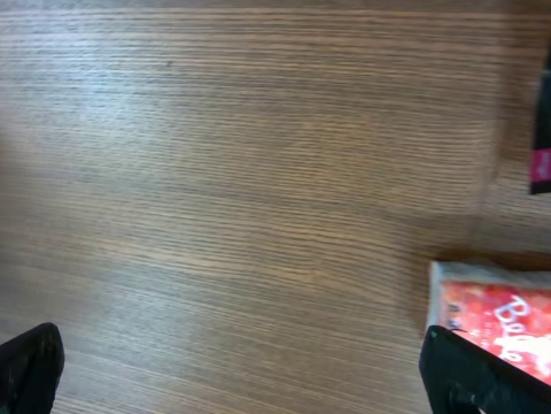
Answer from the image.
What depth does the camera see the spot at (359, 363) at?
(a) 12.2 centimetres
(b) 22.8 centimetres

b

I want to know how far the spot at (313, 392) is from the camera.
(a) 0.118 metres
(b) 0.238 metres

b

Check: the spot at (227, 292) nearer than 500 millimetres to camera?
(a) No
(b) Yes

b

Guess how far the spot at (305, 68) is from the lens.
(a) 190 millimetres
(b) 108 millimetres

a

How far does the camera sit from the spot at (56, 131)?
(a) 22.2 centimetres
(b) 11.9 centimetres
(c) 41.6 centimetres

a

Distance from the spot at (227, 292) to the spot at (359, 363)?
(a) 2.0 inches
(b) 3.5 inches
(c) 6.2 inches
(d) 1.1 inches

b

